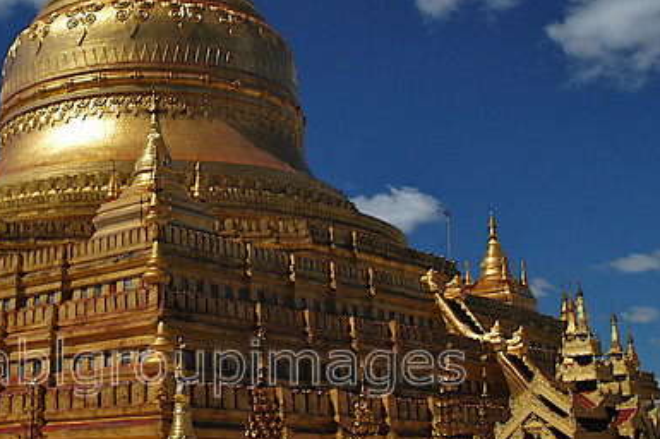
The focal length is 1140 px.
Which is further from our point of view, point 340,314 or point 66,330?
point 340,314

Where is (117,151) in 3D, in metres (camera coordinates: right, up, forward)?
(-7.22, 2.31, 38.14)

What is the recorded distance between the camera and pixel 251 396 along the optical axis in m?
25.5

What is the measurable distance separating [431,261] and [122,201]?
42.7ft

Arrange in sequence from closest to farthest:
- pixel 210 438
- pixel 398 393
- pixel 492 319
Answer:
pixel 210 438 < pixel 398 393 < pixel 492 319

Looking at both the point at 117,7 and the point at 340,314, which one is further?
the point at 117,7

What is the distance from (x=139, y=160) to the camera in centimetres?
3385

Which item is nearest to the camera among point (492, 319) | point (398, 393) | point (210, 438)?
point (210, 438)

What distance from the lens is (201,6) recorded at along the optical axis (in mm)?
42928

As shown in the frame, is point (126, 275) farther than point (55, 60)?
No

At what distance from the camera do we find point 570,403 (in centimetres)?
2401

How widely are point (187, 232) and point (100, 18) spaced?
16213mm

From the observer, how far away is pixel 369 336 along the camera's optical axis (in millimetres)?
32202

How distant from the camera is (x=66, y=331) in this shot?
28.2 m

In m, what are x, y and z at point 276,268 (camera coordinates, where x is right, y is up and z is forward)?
(-1.49, -1.35, 31.68)

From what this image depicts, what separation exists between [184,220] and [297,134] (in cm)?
1560

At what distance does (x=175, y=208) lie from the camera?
98.5 feet

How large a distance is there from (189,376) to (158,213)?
542cm

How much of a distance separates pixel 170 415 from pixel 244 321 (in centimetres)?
475

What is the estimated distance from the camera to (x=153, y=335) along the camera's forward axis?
2633cm

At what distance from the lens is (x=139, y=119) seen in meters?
39.5

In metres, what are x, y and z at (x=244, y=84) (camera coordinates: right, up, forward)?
(-3.20, 5.04, 42.36)

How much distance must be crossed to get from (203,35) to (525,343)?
1608cm
